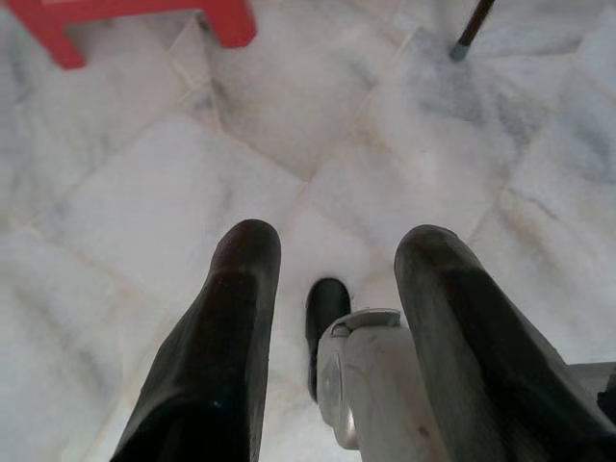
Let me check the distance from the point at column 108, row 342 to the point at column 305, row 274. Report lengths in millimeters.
330 mm
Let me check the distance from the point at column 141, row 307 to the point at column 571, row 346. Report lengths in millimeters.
697 mm
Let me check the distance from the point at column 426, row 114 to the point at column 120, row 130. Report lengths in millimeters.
511 mm
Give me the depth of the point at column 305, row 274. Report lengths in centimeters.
63.3 cm
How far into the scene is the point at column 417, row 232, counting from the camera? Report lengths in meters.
0.103 m
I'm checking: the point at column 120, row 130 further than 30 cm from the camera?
Yes
